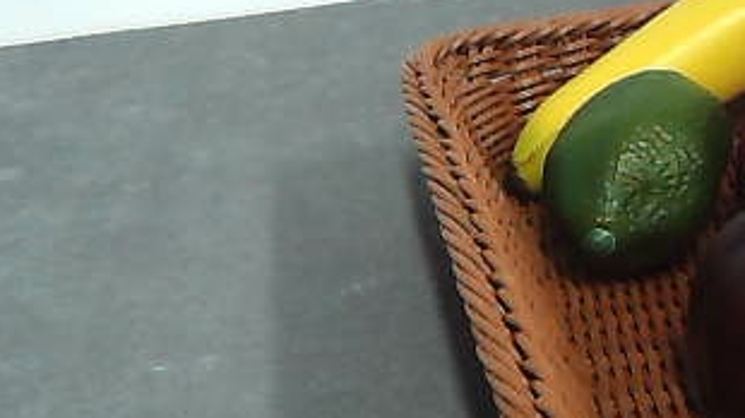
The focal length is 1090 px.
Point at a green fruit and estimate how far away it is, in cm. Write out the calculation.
Position in the image: (638, 159)
Edge pixels: (570, 240), (714, 96)
Size in the image = sqrt((714 - 570)^2 + (240 - 96)^2) = 204 px
Physical size ≈ 7.0 cm
Depth = focal length * physical size / size in the image = 1090 * 7.0 / 204 = 37.4 cm
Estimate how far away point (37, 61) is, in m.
0.687
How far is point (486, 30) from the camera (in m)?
0.442
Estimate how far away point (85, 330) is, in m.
0.401
